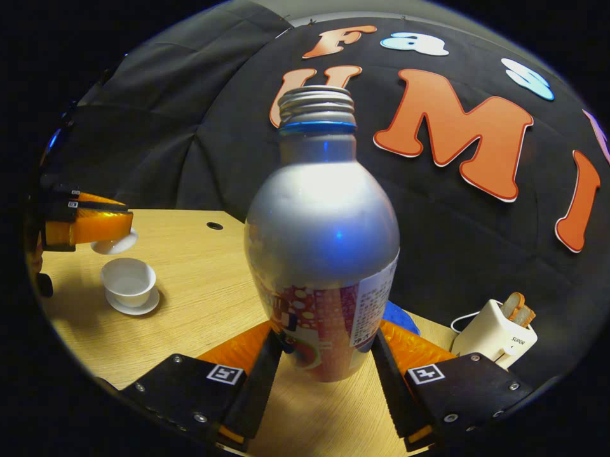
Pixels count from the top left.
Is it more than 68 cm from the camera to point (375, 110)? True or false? false
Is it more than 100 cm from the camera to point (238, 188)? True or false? false
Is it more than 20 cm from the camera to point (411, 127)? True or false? true
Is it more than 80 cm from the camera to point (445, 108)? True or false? false
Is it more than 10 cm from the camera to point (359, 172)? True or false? false
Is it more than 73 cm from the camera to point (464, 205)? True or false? false
